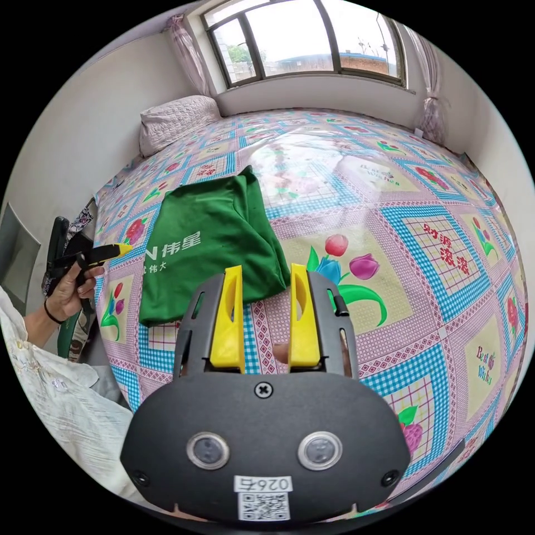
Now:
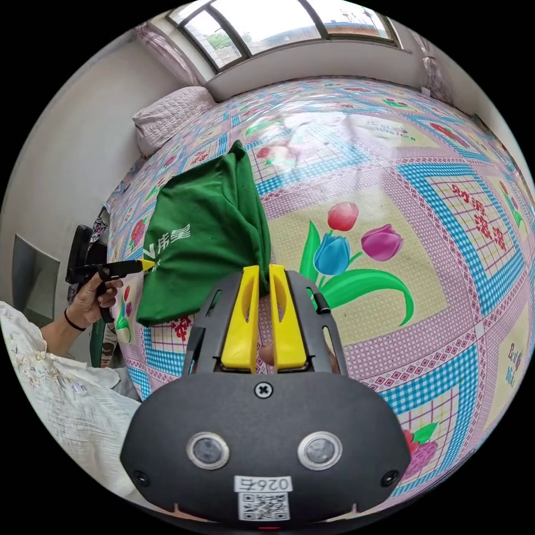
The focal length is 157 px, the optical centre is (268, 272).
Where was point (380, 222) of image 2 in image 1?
[364, 251]
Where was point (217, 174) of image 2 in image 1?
[228, 191]
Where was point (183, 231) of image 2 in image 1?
[193, 238]
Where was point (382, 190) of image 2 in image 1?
[367, 228]
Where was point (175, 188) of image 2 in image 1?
[184, 197]
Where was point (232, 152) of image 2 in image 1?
[243, 174]
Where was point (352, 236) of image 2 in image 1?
[343, 260]
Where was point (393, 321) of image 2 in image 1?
[372, 322]
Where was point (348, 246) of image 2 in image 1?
[340, 267]
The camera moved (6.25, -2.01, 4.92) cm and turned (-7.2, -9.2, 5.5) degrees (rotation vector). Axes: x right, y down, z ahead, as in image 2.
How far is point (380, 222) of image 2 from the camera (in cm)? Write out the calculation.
In image 1: (364, 251)
Lens distortion: too large to triangulate
Depth by eye ≈ 19.3 cm
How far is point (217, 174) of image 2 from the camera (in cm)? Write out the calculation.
In image 1: (228, 191)
Lens distortion: too large to triangulate
Depth by eye ≈ 36.1 cm
